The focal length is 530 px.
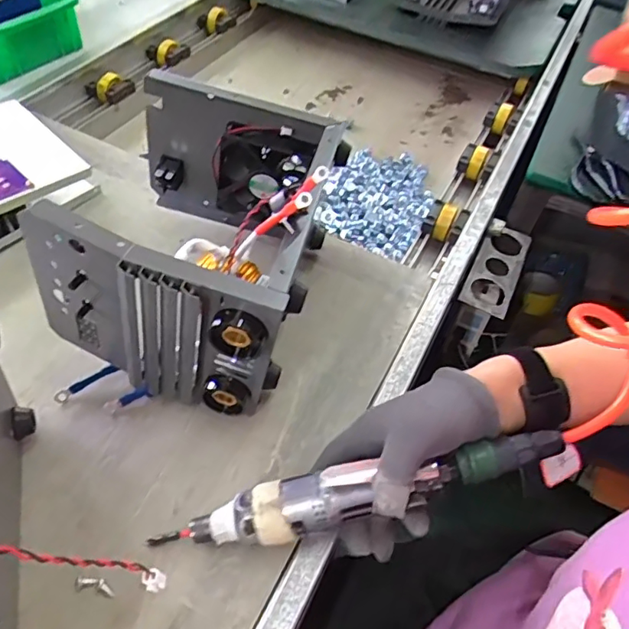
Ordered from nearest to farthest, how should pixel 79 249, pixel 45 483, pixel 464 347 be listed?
pixel 79 249, pixel 45 483, pixel 464 347

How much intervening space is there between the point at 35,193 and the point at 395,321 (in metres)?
0.38

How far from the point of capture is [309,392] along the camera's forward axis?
46.4 cm

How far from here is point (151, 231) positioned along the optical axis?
597 millimetres

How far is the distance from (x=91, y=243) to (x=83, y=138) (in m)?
0.39

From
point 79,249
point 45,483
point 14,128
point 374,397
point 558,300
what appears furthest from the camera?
point 558,300

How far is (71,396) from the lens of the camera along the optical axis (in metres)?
0.45

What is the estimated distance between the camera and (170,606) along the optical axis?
0.36 meters

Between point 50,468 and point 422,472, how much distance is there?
28.7 cm

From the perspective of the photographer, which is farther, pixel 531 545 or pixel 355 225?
pixel 355 225

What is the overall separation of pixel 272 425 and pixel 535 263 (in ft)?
2.89

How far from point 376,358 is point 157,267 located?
0.773 ft

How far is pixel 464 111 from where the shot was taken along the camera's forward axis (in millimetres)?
878

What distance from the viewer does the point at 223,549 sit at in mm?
379

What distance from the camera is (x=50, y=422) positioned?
439mm

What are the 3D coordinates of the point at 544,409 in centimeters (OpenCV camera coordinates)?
(16.0, 6.6, 37.2)

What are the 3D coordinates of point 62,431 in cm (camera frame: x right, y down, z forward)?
(-20.6, 9.6, 43.6)

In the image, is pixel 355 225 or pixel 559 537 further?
pixel 355 225

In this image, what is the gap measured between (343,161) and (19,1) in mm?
577

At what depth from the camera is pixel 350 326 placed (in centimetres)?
50.9

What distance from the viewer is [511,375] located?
14.52 inches

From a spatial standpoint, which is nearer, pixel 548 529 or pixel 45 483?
pixel 45 483

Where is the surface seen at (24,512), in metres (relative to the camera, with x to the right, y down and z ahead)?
(-0.216, 0.148, 0.397)
